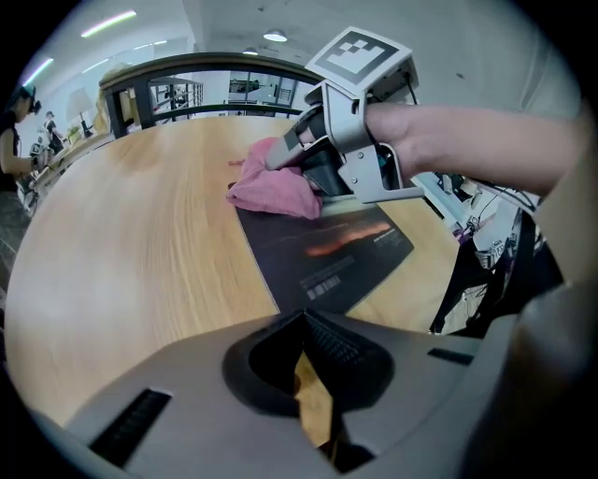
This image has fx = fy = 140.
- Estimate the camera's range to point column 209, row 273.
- approximately 11 cm
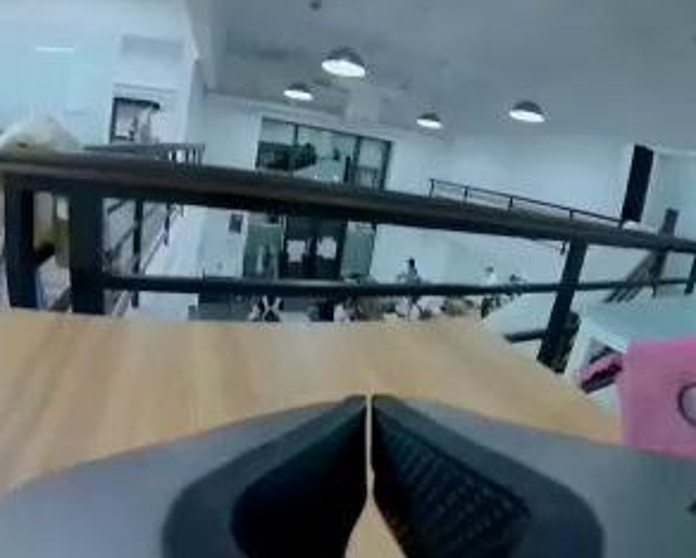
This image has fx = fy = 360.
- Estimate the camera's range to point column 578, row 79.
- approximately 428 cm
